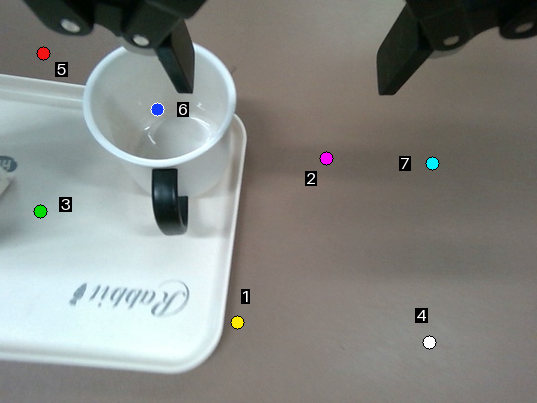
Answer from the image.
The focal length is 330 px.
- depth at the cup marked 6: 0.290 meters
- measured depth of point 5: 0.306 meters
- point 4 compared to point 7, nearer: Point 4
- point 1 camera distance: 0.252 meters
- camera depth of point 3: 0.261 meters
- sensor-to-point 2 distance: 0.303 meters
